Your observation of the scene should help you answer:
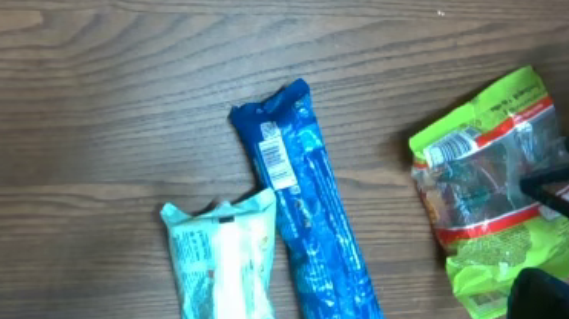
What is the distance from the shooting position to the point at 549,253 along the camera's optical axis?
0.418 m

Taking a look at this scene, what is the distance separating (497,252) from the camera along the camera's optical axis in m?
0.400

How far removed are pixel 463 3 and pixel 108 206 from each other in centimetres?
32.9

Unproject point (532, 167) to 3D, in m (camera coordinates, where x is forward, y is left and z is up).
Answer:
(0.408, -0.192, -0.006)

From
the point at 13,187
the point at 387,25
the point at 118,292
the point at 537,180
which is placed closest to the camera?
the point at 13,187

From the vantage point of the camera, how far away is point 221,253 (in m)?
0.334

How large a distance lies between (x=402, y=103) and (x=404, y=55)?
39 mm

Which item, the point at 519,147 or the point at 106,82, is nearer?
the point at 106,82

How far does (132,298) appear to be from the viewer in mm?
356

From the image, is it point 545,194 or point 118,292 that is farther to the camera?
point 545,194

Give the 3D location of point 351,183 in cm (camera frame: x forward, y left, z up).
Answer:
(40.0, -5.1, -1.8)

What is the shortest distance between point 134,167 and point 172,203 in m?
0.038

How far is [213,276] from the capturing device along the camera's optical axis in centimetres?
33.5

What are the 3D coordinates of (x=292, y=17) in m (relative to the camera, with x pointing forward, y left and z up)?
(0.382, -0.005, 0.110)

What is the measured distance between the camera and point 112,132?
34.7 centimetres

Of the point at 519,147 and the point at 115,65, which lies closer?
the point at 115,65

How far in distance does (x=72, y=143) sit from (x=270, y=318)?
185mm

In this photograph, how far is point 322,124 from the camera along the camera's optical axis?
391 millimetres

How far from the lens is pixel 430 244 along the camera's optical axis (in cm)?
42.1

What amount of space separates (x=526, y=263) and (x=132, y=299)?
0.302 meters

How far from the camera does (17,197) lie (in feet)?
1.085

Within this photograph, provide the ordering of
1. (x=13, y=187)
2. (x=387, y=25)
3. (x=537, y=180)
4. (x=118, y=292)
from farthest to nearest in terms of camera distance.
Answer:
(x=387, y=25) > (x=537, y=180) > (x=118, y=292) > (x=13, y=187)

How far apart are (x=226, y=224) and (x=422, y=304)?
0.609 ft
